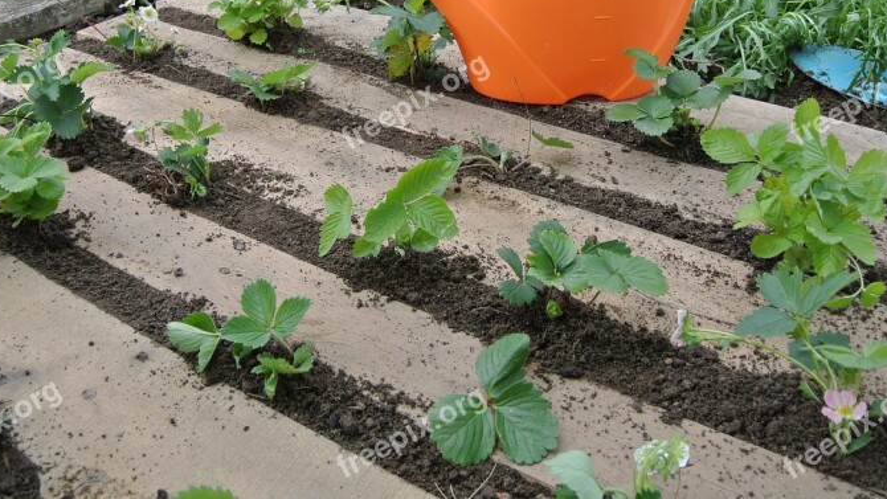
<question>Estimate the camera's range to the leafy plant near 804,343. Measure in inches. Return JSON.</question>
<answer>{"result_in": 31.0}</answer>
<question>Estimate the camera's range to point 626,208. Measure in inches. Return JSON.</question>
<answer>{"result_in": 39.7}</answer>
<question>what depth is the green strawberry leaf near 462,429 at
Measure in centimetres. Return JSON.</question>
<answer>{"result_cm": 77.3}</answer>
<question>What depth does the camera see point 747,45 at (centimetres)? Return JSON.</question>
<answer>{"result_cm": 126.8}</answer>
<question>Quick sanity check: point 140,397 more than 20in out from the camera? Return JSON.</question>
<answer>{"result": true}</answer>
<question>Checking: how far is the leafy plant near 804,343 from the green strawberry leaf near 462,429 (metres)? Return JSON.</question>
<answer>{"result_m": 0.243}</answer>
